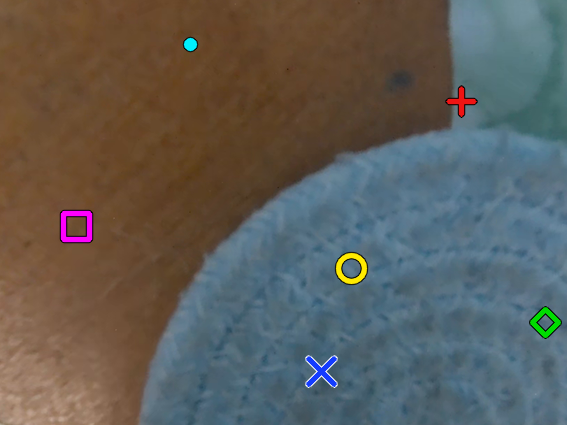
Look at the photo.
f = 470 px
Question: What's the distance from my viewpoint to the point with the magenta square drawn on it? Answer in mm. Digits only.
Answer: 78

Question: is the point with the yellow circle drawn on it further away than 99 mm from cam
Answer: No

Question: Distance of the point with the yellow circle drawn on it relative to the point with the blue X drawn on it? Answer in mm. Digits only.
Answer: 18

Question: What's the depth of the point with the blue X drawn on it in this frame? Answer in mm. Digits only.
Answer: 80

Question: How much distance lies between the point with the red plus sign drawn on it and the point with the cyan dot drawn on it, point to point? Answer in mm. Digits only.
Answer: 50

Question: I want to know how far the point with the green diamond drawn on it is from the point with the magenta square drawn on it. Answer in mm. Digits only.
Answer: 85

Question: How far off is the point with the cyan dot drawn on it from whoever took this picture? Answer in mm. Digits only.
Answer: 76

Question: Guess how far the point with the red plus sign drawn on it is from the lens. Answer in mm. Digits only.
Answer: 92

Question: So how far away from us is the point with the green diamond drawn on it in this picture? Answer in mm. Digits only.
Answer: 88

